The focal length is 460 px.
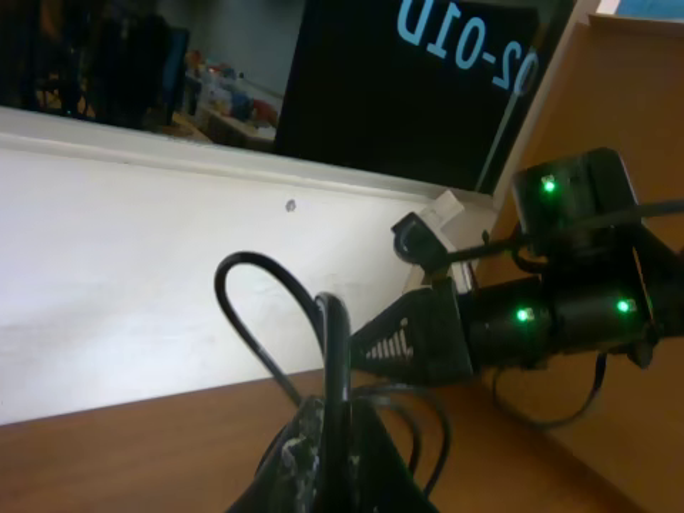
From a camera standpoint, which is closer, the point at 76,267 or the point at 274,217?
the point at 76,267

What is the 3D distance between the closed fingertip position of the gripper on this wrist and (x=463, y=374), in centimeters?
21.7

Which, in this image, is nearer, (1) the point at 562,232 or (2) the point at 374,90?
(1) the point at 562,232

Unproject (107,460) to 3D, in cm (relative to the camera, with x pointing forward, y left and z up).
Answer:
(58.7, 29.8, -26.1)

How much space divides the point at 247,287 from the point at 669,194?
29.39 inches

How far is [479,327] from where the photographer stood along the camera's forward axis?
1.010 feet

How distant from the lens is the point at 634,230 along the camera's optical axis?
10.93 inches

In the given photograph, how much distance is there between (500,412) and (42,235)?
901mm

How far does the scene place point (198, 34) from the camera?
71.9cm

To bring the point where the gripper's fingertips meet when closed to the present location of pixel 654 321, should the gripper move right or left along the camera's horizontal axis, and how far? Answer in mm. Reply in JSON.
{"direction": "right", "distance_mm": 184}

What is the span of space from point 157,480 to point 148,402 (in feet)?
0.47

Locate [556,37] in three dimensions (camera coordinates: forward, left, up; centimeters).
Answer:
(98.3, -46.1, 47.0)

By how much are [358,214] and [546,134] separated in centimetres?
49.7

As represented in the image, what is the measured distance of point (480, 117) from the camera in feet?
3.17

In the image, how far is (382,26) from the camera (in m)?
0.73

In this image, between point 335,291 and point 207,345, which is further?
point 335,291

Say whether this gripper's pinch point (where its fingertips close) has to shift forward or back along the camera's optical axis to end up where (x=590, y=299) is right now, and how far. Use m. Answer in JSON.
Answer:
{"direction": "forward", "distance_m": 0.190}

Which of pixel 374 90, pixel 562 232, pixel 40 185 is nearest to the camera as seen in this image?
pixel 562 232

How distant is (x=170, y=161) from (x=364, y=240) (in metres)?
0.37

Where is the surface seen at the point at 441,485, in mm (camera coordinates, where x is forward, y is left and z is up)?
(734, -158, -366)

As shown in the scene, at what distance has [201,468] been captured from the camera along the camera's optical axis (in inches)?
24.46

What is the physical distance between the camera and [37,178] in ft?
1.60

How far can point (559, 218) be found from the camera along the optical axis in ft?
0.95

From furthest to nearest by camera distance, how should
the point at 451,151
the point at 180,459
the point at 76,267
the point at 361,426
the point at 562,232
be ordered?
the point at 451,151 → the point at 180,459 → the point at 76,267 → the point at 562,232 → the point at 361,426

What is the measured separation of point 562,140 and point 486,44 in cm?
26.1

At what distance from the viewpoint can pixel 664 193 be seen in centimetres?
81.1

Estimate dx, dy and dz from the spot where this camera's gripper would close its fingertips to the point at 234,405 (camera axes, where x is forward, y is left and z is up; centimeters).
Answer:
(65.9, 17.5, -20.9)
